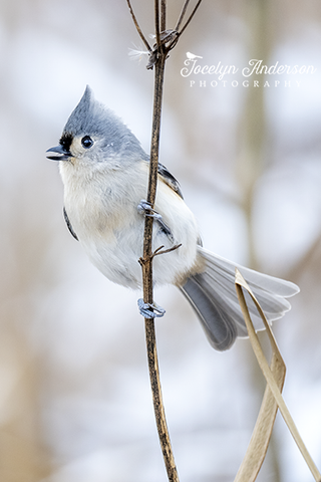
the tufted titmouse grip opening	2.2 inches
